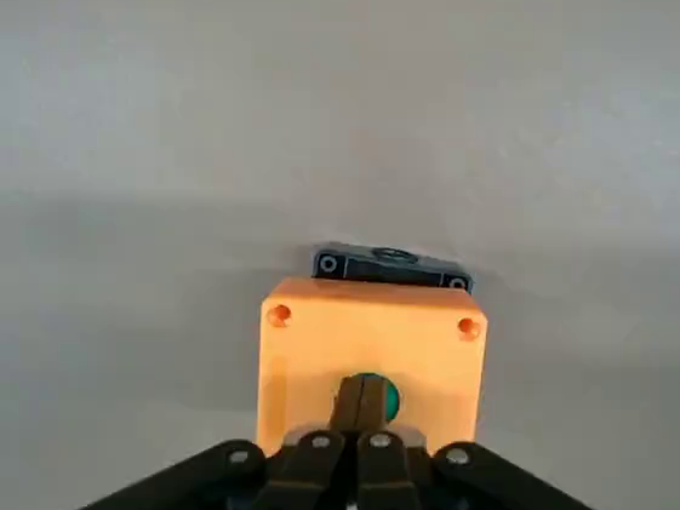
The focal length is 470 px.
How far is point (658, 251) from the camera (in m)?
0.24
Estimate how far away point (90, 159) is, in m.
0.23
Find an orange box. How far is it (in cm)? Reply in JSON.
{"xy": [327, 330], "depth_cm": 16.4}
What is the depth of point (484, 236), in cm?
23.7
